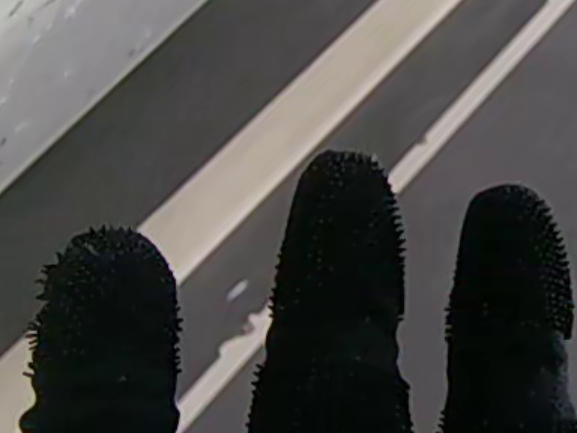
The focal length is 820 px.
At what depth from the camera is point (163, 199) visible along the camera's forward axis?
1.732 ft

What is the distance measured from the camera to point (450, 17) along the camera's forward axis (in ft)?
1.866

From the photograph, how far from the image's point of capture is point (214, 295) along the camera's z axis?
528mm

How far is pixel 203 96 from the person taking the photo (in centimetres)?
53.8

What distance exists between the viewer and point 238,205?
0.535m

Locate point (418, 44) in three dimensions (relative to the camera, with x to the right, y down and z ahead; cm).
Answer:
(9.1, -11.9, 56.3)

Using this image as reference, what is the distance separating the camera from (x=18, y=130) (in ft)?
1.528

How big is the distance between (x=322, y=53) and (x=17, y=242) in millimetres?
213

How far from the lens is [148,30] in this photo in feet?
1.651

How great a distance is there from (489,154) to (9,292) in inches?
12.01

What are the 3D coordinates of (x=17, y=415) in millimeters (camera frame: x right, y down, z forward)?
(-140, 107, 497)

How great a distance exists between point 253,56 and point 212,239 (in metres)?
0.120

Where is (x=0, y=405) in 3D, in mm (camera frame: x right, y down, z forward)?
(-148, 101, 497)

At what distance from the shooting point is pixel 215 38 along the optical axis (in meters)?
0.543

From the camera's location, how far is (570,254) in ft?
1.839
